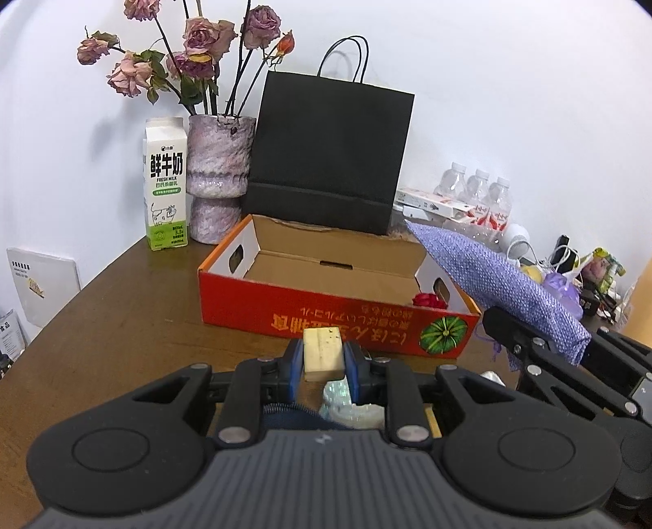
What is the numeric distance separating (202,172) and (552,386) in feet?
1.738

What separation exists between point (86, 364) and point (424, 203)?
0.560 m

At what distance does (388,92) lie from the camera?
16.93 inches

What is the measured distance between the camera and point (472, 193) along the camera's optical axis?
602 mm

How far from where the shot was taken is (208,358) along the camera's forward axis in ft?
0.969

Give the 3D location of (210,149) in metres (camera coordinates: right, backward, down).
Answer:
(-0.190, -0.456, -0.204)

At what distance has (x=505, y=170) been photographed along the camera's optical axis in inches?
23.36

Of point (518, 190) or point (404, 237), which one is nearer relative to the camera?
point (404, 237)

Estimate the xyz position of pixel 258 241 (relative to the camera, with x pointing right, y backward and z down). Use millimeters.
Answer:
(-117, -532, -54)

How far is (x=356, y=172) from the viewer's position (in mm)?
494

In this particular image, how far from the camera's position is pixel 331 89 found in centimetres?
43.7

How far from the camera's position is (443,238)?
0.187m

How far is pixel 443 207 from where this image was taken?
49.6cm

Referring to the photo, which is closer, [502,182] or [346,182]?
[346,182]

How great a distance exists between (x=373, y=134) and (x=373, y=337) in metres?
0.328

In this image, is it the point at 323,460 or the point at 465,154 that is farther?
the point at 465,154

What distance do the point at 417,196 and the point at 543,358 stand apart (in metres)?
0.456
